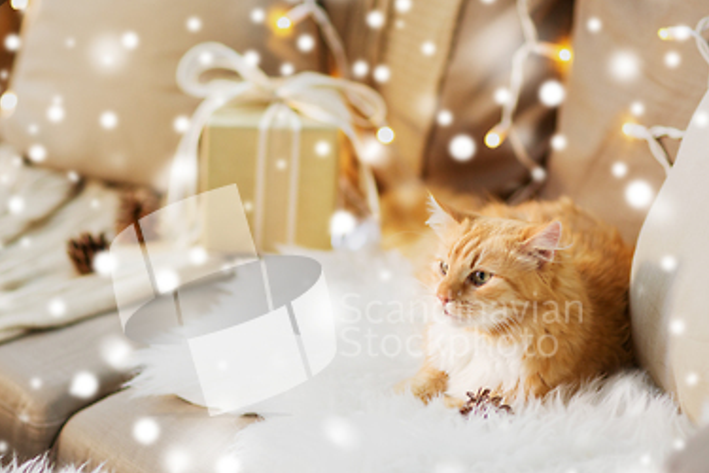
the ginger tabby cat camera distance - 1.04 m
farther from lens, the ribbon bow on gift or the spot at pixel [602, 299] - The ribbon bow on gift
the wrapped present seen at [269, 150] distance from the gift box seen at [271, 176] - 0.04 m
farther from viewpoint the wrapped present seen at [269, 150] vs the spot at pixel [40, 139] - The spot at pixel [40, 139]
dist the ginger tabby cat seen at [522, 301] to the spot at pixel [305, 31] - 0.75 m
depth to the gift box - 1.46 m
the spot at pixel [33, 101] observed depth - 1.67 m
